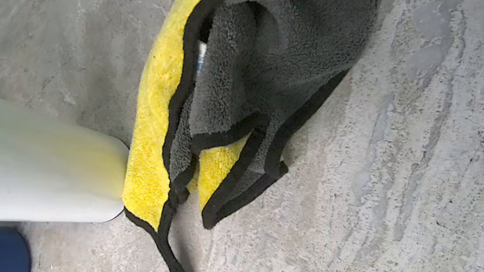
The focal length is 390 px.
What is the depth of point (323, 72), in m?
0.23
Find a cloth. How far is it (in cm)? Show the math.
Position in the image: (229, 72)
Endpoints: (152, 47), (292, 137)
Size in the image = sqrt((292 - 152)^2 + (137 - 47)^2) = 166 px
Real size ≈ 9.5 cm
Depth = focal length * real size / size in the image = 390 * 9.5 / 166 = 22.3 cm
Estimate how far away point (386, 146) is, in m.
0.24
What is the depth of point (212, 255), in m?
0.27
